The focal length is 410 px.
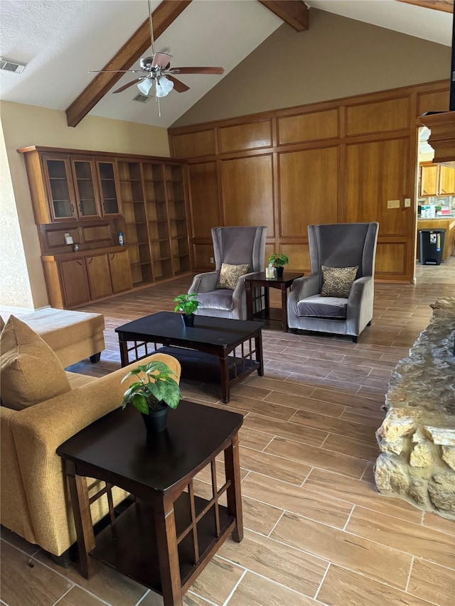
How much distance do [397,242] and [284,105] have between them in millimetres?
2947

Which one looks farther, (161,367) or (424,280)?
(424,280)

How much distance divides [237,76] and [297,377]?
19.9ft

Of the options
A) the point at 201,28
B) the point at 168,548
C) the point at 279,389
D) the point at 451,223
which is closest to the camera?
the point at 168,548

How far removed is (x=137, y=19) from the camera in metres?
5.19

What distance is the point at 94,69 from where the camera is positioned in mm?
5766

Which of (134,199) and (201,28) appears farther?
(134,199)

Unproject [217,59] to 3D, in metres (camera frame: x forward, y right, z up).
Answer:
(6.82, -0.17, 4.03)

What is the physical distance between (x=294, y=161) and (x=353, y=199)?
122 cm

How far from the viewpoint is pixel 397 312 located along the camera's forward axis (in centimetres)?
495

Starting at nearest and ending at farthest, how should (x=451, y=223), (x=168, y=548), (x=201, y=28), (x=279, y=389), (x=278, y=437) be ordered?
(x=168, y=548)
(x=278, y=437)
(x=279, y=389)
(x=201, y=28)
(x=451, y=223)

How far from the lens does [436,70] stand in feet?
18.6

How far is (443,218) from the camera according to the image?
8.62 meters

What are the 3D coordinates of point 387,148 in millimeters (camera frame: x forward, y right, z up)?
(6258, 2431, 2350)

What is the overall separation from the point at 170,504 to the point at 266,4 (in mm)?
6465

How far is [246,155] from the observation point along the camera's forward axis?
7.48 m

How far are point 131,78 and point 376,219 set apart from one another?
4.34 metres

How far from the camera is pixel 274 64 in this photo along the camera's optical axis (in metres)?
6.87

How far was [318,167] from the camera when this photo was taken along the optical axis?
6855 mm

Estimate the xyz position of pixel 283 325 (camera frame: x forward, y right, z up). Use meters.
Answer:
(4.46, 0.60, -0.24)

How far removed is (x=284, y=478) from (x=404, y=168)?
556 centimetres

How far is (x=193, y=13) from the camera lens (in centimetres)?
563
